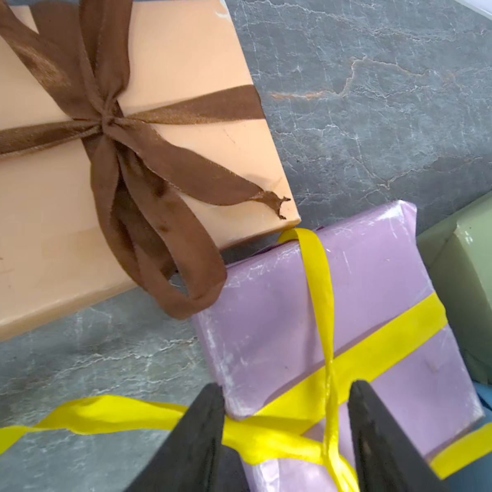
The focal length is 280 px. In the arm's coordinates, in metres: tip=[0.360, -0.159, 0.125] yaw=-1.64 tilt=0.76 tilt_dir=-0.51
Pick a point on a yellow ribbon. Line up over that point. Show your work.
Yellow ribbon: pixel (326, 297)
Going straight down, the gripper lands at: (256, 378)
Gap right in the picture ≈ 0.032 m
Gap up in the picture ≈ 0.033 m
Picture right, in the arm's axes = (cos(yaw), sin(yaw)) = (cos(-1.64), sin(-1.64)) = (-0.069, -0.998)
Picture up, in the arm's axes = (-sin(yaw), cos(yaw)) = (0.998, -0.069)
Move = gap right * picture right + gap up * picture up = 0.032 * (-0.069, -0.998) + 0.033 * (0.998, -0.069) = (0.031, -0.034) m
Target = tip + move = (0.360, -0.159) + (0.031, -0.034) = (0.391, -0.193) m
Distance to move = sqrt(0.031^2 + (-0.034)^2) = 0.046 m
Lined up before the move (within 0.02 m)? 0.046 >= 0.02, so no
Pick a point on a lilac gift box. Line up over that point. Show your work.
Lilac gift box: pixel (373, 273)
Going straight down, the gripper lands at: (256, 378)
Gap right in the picture ≈ 0.065 m
Gap up in the picture ≈ 0.046 m
Picture right, in the arm's axes = (cos(yaw), sin(yaw)) = (cos(-1.64), sin(-1.64)) = (-0.069, -0.998)
Picture up, in the arm's axes = (-sin(yaw), cos(yaw)) = (0.998, -0.069)
Move = gap right * picture right + gap up * picture up = 0.065 * (-0.069, -0.998) + 0.046 * (0.998, -0.069) = (0.041, -0.068) m
Target = tip + move = (0.360, -0.159) + (0.041, -0.068) = (0.401, -0.227) m
Distance to move = sqrt(0.041^2 + (-0.068)^2) = 0.079 m
Lined up before the move (within 0.02 m)? 0.079 >= 0.02, so no
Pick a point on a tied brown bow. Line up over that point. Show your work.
Tied brown bow: pixel (122, 140)
Going straight down, the gripper lands at: (256, 378)
Gap right in the picture ≈ -0.061 m
Gap up in the picture ≈ 0.096 m
Picture right, in the arm's axes = (cos(yaw), sin(yaw)) = (cos(-1.64), sin(-1.64)) = (-0.069, -0.998)
Picture up, in the arm's axes = (-sin(yaw), cos(yaw)) = (0.998, -0.069)
Move = gap right * picture right + gap up * picture up = -0.061 * (-0.069, -0.998) + 0.096 * (0.998, -0.069) = (0.100, 0.054) m
Target = tip + move = (0.360, -0.159) + (0.100, 0.054) = (0.460, -0.105) m
Distance to move = sqrt(0.100^2 + 0.054^2) = 0.114 m
Lined up before the move (within 0.02 m)? 0.114 >= 0.02, so no
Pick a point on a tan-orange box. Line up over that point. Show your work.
Tan-orange box: pixel (11, 213)
Going straight down, the gripper lands at: (256, 378)
Gap right in the picture ≈ -0.101 m
Gap up in the picture ≈ 0.065 m
Picture right, in the arm's axes = (cos(yaw), sin(yaw)) = (cos(-1.64), sin(-1.64)) = (-0.069, -0.998)
Picture up, in the arm's axes = (-sin(yaw), cos(yaw)) = (0.998, -0.069)
Move = gap right * picture right + gap up * picture up = -0.101 * (-0.069, -0.998) + 0.065 * (0.998, -0.069) = (0.072, 0.096) m
Target = tip + move = (0.360, -0.159) + (0.072, 0.096) = (0.432, -0.063) m
Distance to move = sqrt(0.072^2 + 0.096^2) = 0.120 m
Lined up before the move (within 0.02 m)? 0.120 >= 0.02, so no
